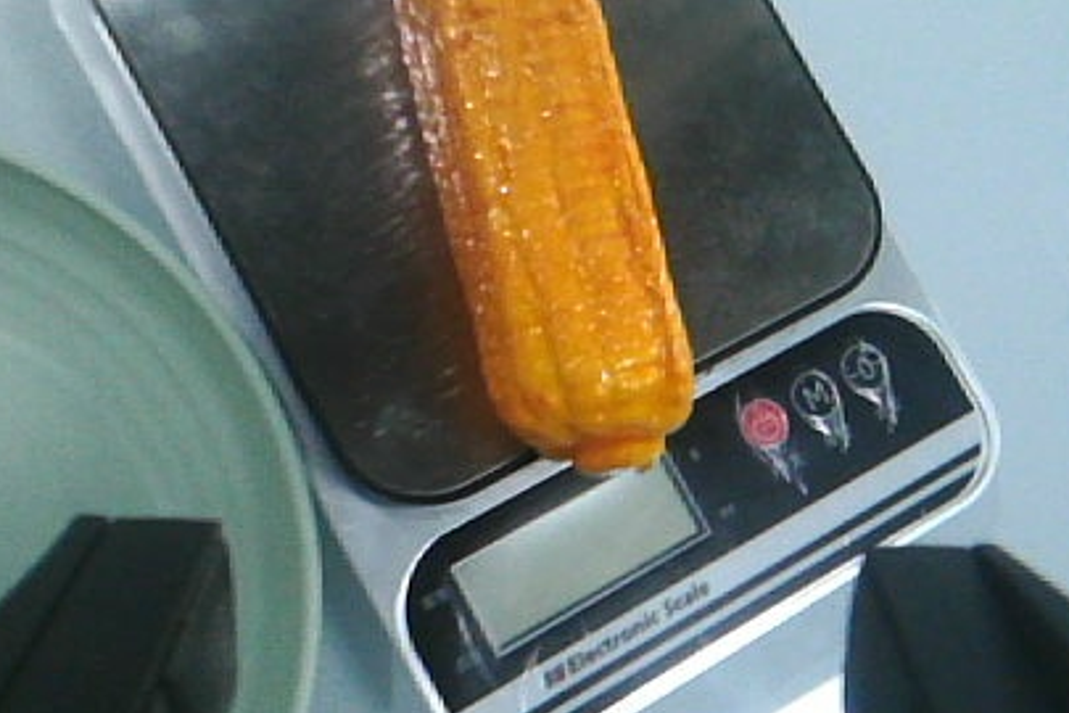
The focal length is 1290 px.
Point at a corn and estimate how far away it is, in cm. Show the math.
Location: (539, 172)
Edge pixels: (431, 162), (625, 113)
Size in the image = sqrt((625 - 431)^2 + (162 - 113)^2) = 200 px
Real size ≈ 4.0 cm
Distance = focal length * real size / size in the image = 1290 * 4.0 / 200 = 25.8 cm
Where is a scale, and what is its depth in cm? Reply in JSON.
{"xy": [545, 595], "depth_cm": 27.0}
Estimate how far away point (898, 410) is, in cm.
29.8
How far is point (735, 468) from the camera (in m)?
0.29
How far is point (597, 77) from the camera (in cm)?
24.3
